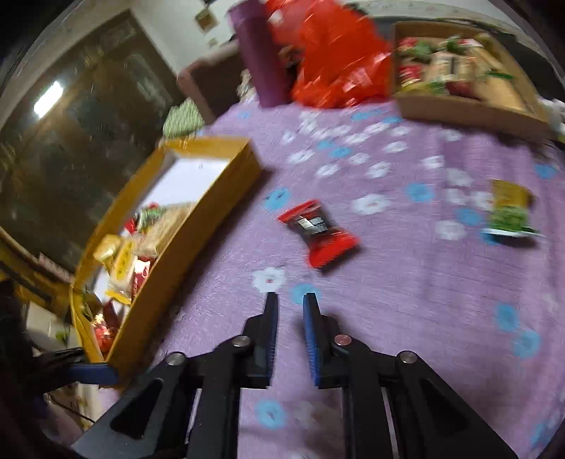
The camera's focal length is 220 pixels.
Operator: What is the distance between the camera and the point at (166, 107)?
Robot: That's 226.7 centimeters.
Operator: Depth to the point at (291, 413), please.
Robot: Roughly 10.3 centimeters.
Operator: Which would the camera see as farther away: the point at (146, 156) or the point at (220, 224)?
Robot: It's the point at (146, 156).
Operator: So how far is the point at (345, 305) from the point at (220, 224)?
Robot: Somewhere around 14.1 centimeters.
Operator: Distance of the point at (291, 413) relative to the point at (178, 164)?
Robot: They're about 37.3 centimeters apart.
Operator: how far the point at (166, 107) from the point at (146, 156)
Robot: 75.5 centimeters or so.
Operator: Looking at this photo, is the point at (345, 305) farther from the camera than the point at (178, 164)? Answer yes or no.
Robot: no
